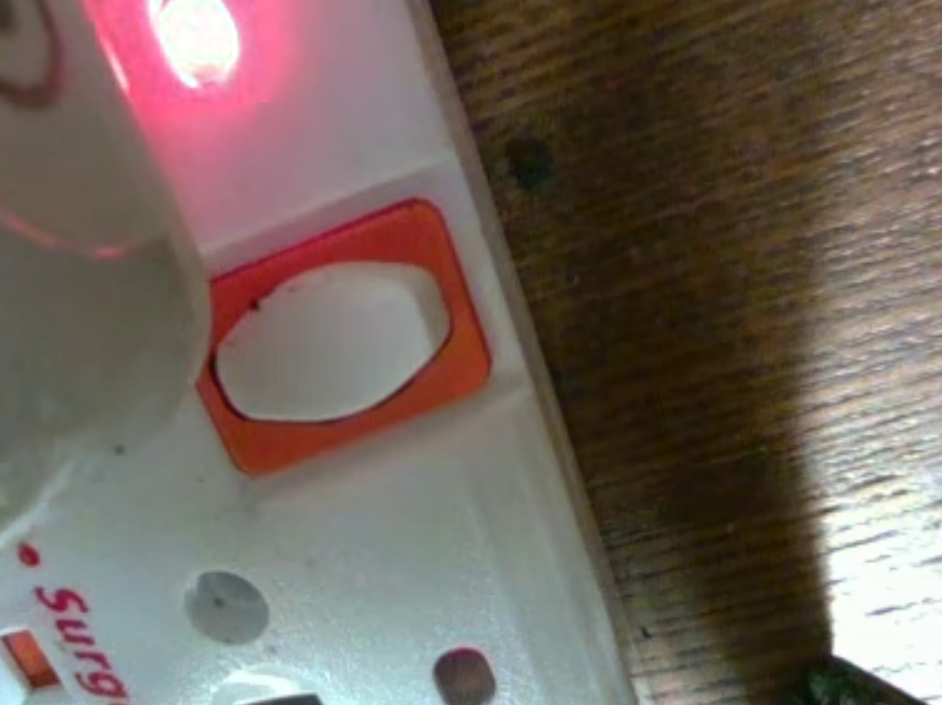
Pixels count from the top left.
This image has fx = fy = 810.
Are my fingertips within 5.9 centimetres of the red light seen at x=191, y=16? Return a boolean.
False
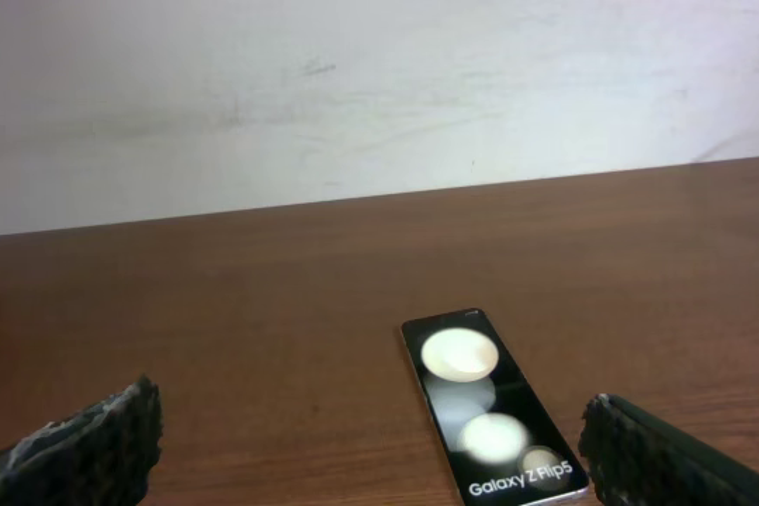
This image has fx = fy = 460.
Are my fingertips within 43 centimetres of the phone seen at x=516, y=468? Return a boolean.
True
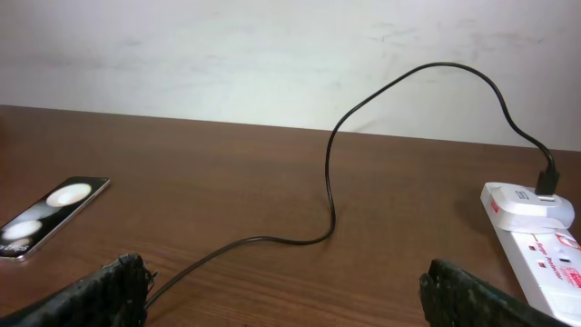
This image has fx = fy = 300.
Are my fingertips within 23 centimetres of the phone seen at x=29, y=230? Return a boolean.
False
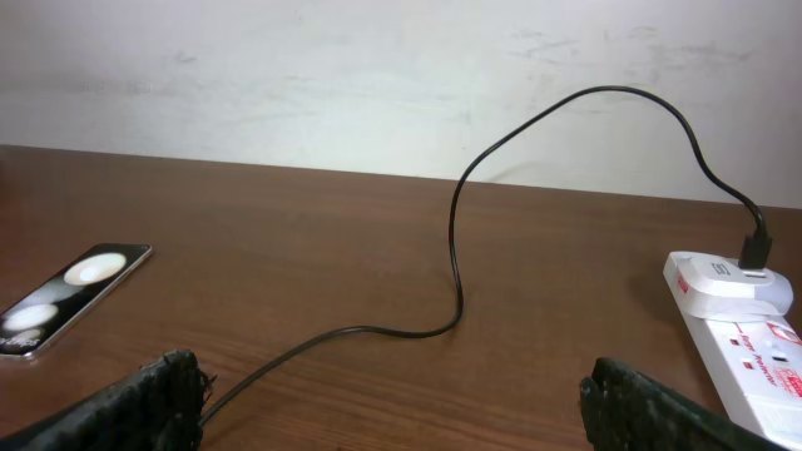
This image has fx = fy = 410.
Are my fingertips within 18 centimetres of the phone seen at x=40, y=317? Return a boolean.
False
